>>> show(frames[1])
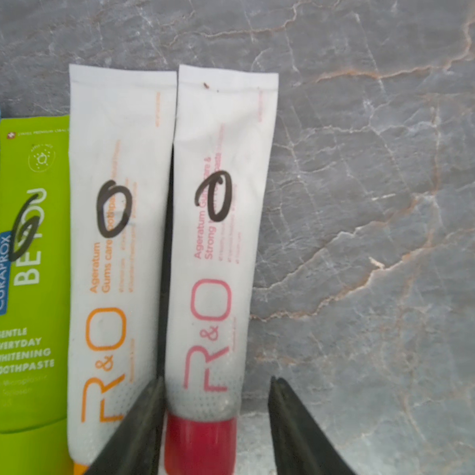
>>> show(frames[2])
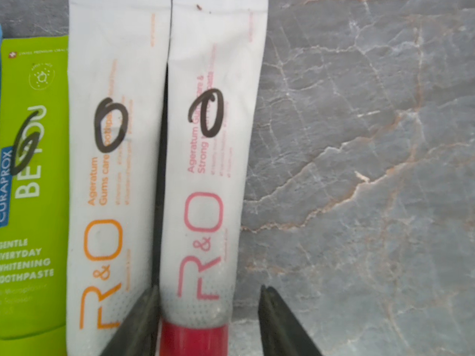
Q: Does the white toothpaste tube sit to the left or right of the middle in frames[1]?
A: left
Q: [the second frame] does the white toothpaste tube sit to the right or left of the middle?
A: left
